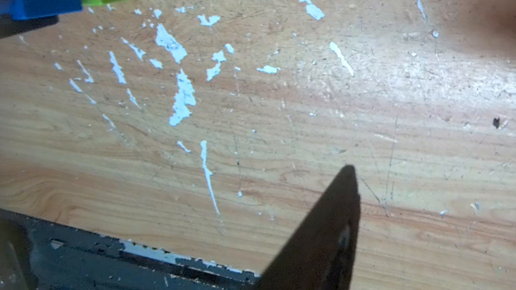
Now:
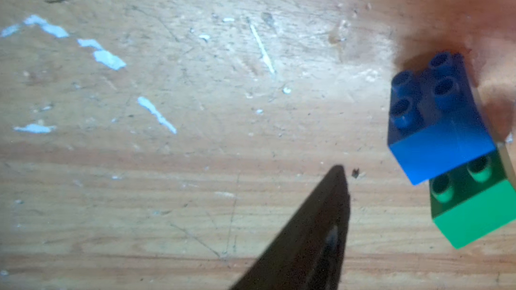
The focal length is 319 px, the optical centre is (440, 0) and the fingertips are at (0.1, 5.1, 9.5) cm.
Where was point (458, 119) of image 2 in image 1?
out of view
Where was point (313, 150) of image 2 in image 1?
[457, 96]
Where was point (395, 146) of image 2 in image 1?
out of view
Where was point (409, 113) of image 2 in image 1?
out of view
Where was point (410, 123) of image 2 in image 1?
out of view
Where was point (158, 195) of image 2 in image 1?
[338, 133]
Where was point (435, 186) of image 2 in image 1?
out of view
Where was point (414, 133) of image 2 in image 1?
out of view
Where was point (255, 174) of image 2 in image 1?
[409, 118]
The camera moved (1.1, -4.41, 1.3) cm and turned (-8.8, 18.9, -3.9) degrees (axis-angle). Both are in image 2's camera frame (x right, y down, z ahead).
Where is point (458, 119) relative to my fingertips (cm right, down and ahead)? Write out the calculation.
Same point in image 1: out of view, so can't triangulate
Estimated depth ≈ 10.4 cm
Right of the camera ≈ 0.6 cm
Down from the camera ≈ 3.6 cm
From the fingertips = (right, down, depth) - fingertips = (0.6, 3.6, 10.4) - (0.1, 5.1, 9.5) = (0.5, -1.5, 0.9) cm
Between the fingers? maybe
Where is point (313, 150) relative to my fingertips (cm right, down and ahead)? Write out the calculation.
Same point in image 1: (457, 96)
Lens distortion: small
Without the rotation = (457, 96) rotated by (8.8, -18.9, 3.9) degrees = (345, 44)
Disparity in y = 44 - 150 = -106 px
Pixels from centre = 44 - 0 = 44 px
Depth = (focal length * move down - pixels from centre * move ahead) / disparity = (319 * (-4.41) - 44 * 1.3) / (-106) = (-1406.79 - 57.2) / (-106) = -1463.99 / (-106) = 13.8 cm
Right of the camera ≈ -5.5 cm
Down from the camera ≈ 6.1 cm
From the fingertips = (right, down, depth) - fingertips = (-5.5, 6.1, 13.8) - (0.1, 5.1, 9.5) = (-5.6, 1.0, 4.3) cm
Between the fingers? no
